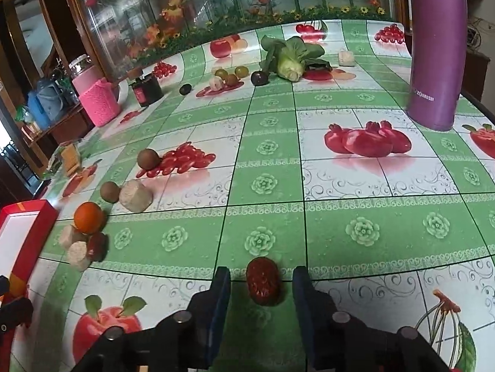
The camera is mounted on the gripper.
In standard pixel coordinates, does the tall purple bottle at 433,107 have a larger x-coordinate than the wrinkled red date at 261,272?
yes
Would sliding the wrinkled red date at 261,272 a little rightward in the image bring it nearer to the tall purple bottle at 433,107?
yes
